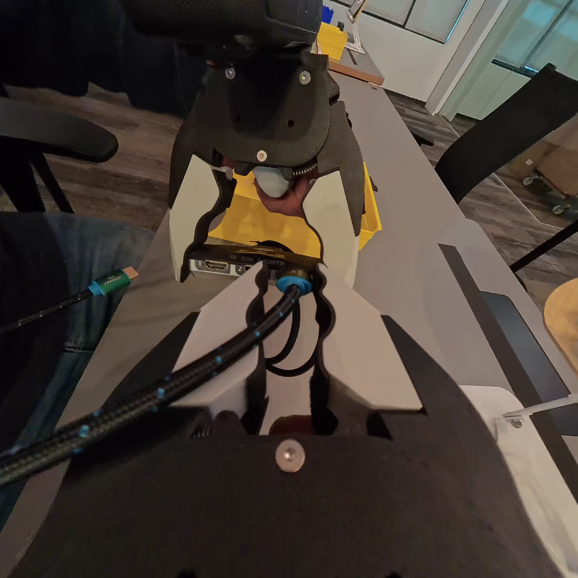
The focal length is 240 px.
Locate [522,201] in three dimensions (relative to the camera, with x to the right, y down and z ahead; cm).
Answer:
(264.9, -98.8, 274.9)

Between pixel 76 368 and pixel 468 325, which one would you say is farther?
pixel 468 325

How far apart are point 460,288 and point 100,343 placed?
1.982 feet

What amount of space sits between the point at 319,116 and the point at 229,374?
0.135m

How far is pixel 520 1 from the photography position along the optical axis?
123.11 inches

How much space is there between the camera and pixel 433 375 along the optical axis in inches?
2.80

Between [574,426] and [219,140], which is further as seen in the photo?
[574,426]

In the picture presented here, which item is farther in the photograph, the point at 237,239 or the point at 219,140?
the point at 237,239

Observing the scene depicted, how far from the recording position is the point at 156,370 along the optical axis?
0.235ft

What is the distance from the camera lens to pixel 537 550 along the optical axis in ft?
0.136

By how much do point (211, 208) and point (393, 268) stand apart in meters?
0.409

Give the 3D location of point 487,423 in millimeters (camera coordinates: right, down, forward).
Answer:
(267, 181, 326)

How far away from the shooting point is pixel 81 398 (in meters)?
0.242

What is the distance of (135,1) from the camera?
0.201 feet

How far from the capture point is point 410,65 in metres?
3.891

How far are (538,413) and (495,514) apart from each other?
1.567ft

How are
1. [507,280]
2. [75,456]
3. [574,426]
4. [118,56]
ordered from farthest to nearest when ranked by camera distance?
[507,280]
[574,426]
[118,56]
[75,456]

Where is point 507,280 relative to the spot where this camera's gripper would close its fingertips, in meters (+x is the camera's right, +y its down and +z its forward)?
(0.492, -0.004, 0.394)

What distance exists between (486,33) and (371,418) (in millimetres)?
5578

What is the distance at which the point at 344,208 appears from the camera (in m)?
0.146

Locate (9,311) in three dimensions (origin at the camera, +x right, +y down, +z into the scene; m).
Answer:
(-0.290, 0.024, 0.252)

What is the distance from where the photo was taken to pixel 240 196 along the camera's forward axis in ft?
1.076

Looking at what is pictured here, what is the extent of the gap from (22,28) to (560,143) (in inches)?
175.08

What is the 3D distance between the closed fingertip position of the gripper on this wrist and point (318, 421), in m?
0.210

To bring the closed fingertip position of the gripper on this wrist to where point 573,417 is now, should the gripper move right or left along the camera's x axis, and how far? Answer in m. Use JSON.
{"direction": "right", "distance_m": 0.433}

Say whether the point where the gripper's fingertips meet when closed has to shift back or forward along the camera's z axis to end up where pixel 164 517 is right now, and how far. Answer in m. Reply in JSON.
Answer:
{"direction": "back", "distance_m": 0.111}

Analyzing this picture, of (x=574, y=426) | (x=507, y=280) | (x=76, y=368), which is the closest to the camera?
(x=76, y=368)
